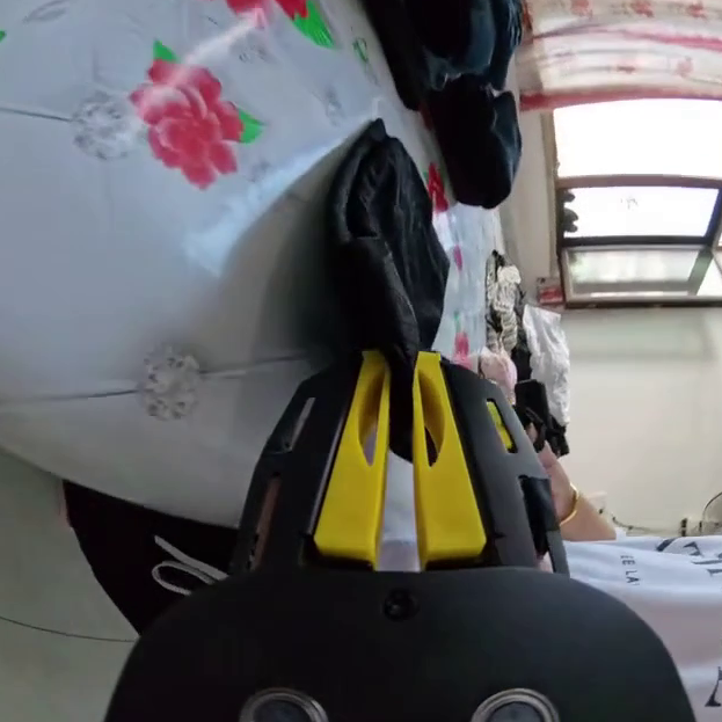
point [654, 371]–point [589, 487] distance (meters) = 1.18
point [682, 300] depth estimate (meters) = 1.85
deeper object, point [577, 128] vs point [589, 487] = point [589, 487]
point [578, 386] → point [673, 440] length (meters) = 0.99
